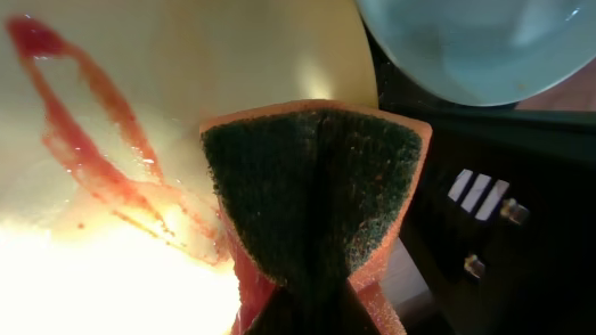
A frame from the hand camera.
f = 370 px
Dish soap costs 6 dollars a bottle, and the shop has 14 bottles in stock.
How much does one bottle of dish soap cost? 6 dollars
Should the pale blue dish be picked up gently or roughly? Gently
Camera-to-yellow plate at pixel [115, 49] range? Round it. 0.09 metres
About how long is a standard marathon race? About 42 kilometres
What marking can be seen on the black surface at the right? It has a row of short white stripes.
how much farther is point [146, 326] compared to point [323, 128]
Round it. 0.05 metres
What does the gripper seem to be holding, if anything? It seems to be holding a sponge with a dark green, rough-looking face.
